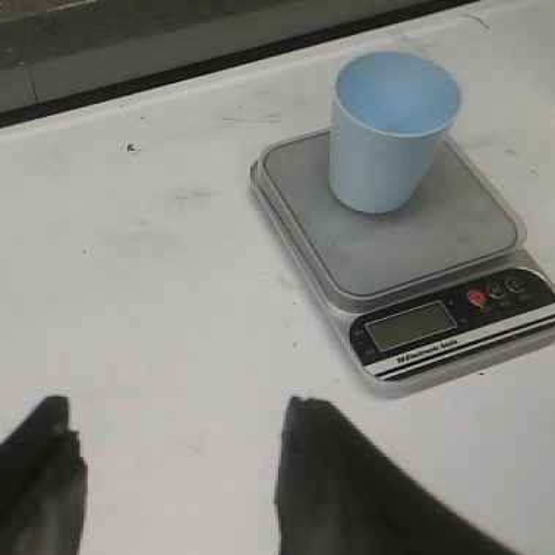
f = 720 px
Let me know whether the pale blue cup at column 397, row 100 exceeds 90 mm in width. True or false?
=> false
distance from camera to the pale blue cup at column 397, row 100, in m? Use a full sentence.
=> Looking through the camera, the pale blue cup at column 397, row 100 is about 0.467 m away.
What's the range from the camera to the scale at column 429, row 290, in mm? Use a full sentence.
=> Relative to the camera, the scale at column 429, row 290 sits at a depth of 464 mm.
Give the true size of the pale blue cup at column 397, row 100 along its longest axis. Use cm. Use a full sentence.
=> In the real world, the longest dimension of the pale blue cup at column 397, row 100 is about 9.9 cm.
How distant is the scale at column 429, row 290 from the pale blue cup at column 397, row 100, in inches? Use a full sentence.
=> The scale at column 429, row 290 lies at a distance from the pale blue cup at column 397, row 100 of about 4.9 in.
